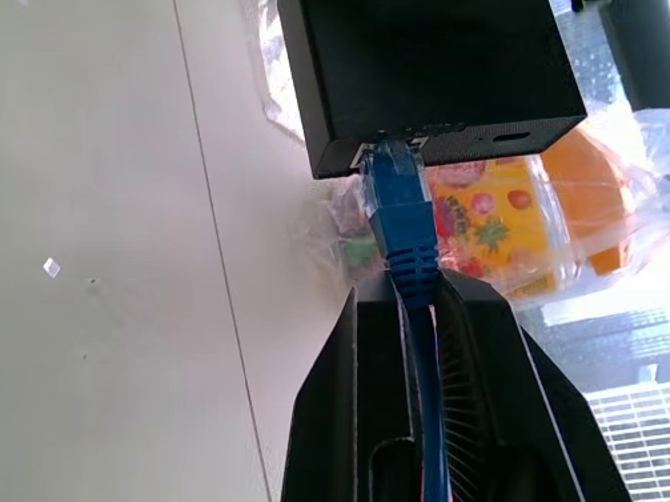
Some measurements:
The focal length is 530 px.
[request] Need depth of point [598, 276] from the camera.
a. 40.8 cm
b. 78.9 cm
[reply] a
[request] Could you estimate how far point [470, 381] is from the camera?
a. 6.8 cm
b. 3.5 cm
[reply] a
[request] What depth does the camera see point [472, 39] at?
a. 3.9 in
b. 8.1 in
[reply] a
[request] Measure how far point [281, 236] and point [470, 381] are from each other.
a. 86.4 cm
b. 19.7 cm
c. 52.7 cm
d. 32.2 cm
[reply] d
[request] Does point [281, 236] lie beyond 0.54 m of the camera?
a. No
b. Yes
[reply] a
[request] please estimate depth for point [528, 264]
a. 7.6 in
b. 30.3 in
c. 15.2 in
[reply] c
